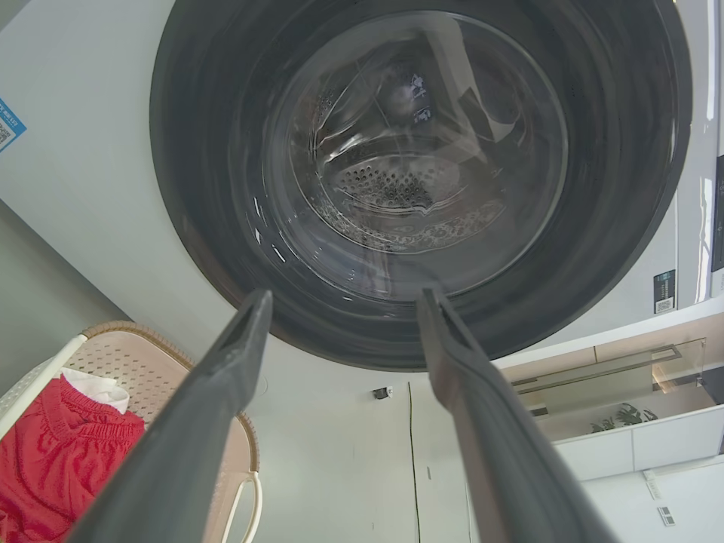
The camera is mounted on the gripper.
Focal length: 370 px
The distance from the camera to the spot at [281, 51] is 31 centimeters.
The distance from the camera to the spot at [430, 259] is 45 centimeters.
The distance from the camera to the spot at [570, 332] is 45 centimeters.
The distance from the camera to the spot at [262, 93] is 33 centimeters.
